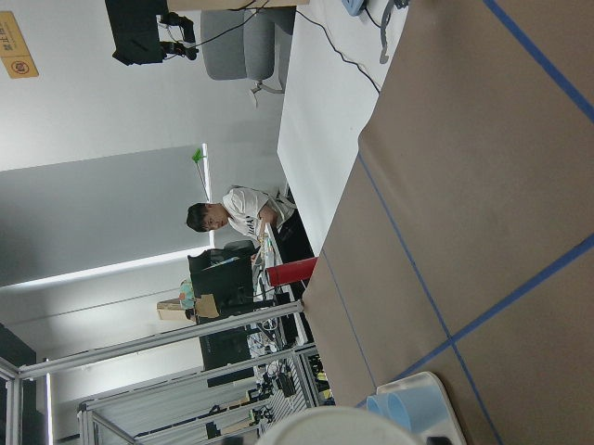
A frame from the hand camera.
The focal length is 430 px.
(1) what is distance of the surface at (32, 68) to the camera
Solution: 249.4 cm
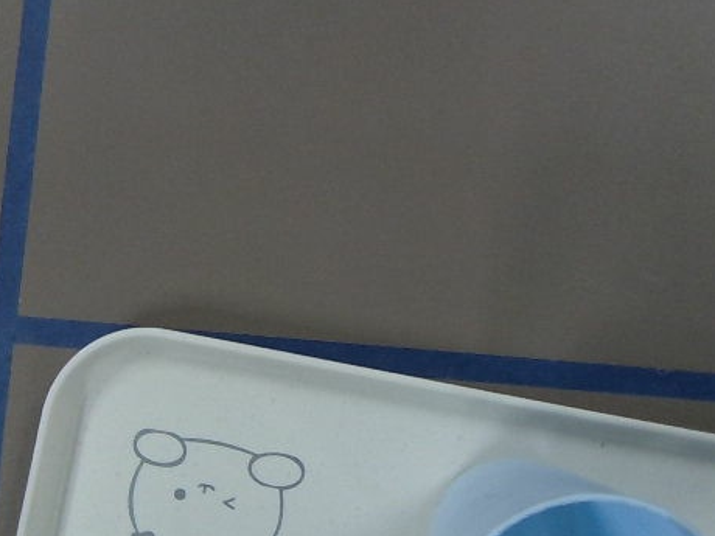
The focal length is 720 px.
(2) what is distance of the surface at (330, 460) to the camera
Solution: 25.2 cm
